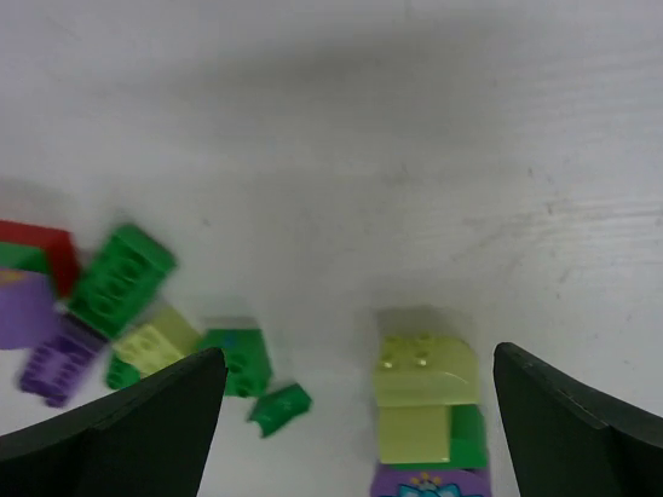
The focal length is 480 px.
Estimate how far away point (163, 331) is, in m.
0.243
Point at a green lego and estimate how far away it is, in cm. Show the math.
Position in the image: (126, 272)
Opposite edges: (93, 262), (148, 301)
Apparent size = √((148 - 93)² + (301 - 262)²) = 67 px
True size ≈ 3.2 cm
Depth = focal length · true size / apparent size = 480 · 3.2 / 67 = 22.9 cm
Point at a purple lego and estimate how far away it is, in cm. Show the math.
Position in the image: (22, 317)
Opposite edges: (22, 271), (22, 347)
Apparent size = 347 - 271 = 76 px
True size ≈ 3.4 cm
Depth = focal length · true size / apparent size = 480 · 3.4 / 76 = 21.5 cm
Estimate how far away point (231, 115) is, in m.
0.194
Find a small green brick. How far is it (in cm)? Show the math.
Position in the image: (249, 371)
Opposite edges: (234, 329), (234, 396)
Apparent size = 396 - 329 = 67 px
True size ≈ 3.5 cm
Depth = focal length · true size / apparent size = 480 · 3.5 / 67 = 25.1 cm
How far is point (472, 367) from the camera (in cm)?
22.1
